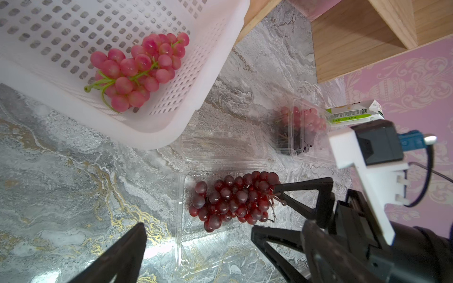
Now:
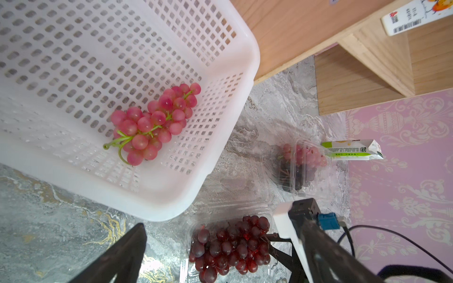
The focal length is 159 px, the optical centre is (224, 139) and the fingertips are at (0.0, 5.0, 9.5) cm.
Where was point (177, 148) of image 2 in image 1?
[165, 97]
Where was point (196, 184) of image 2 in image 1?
[184, 117]
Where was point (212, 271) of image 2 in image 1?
[216, 217]
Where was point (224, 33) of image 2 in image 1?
out of view
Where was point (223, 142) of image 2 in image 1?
[212, 79]
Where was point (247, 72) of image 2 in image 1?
[235, 12]
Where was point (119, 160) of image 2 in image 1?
[102, 103]
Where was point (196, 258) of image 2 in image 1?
[198, 209]
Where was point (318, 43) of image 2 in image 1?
out of view
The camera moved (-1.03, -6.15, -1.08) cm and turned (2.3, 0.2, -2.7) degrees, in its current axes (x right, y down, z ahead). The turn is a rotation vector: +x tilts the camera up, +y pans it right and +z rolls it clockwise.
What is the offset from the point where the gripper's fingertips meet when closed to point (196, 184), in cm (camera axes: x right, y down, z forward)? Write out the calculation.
Same point in image 1: (184, 117)
Lens distortion: small
Without the rotation = (184, 117) rotated by (-2.3, -0.2, 2.7) degrees = (185, 122)
Disparity in y = 122 - 184 = -62 px
Pixels from centre = 122 - 139 = -17 px
Depth = (focal length * move down - pixels from centre * move ahead) / disparity = (159 * (-6.15) - (-17) * (-1.08)) / (-62) = (-977.85 - 18.36) / (-62) = -996.21 / (-62) = 16.1 cm
Right of the camera: about -2.8 cm
Down from the camera: about 4.3 cm
From the fingertips = (right, down, depth) - fingertips = (-2.8, 4.3, 16.1) - (0.0, 5.0, 9.5) = (-2.8, -0.7, 6.6) cm
Is that point where the fingertips would close? no
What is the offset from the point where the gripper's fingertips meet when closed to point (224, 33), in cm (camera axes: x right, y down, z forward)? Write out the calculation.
Same point in image 1: out of view, so can't triangulate
Depth by eye: about 24.2 cm
Right of the camera: about 0.0 cm
Down from the camera: about -15.1 cm
From the fingertips = (right, down, depth) - fingertips = (0.0, -15.1, 24.2) - (0.0, 5.0, 9.5) = (0.0, -20.1, 14.7) cm
Is that point where the fingertips would close? no
